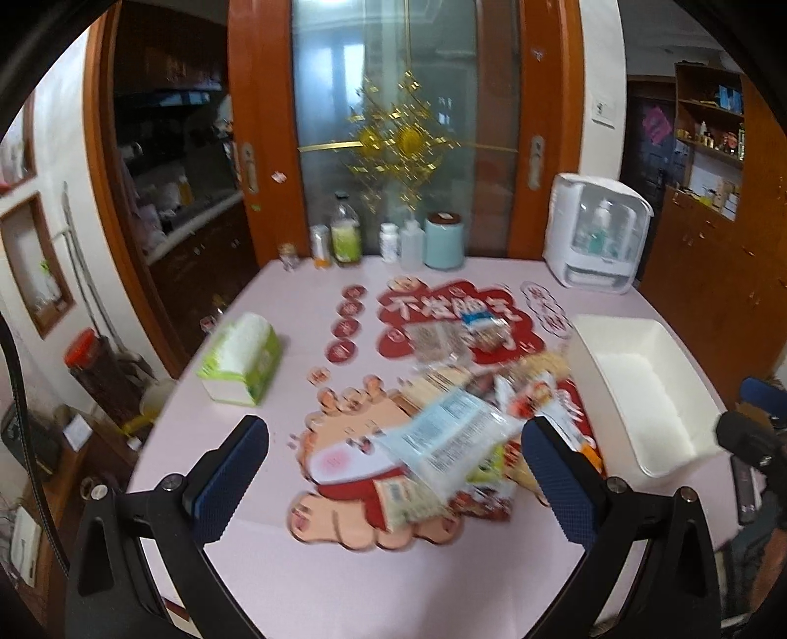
Of the teal canister and the beige cracker packet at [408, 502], the narrower object in reality is the beige cracker packet.
Sliding the teal canister over to the beige cracker packet would move it in the image in this vertical direction: down.
Pushing the teal canister to the beige cracker packet moves it, in depth from the camera, closer
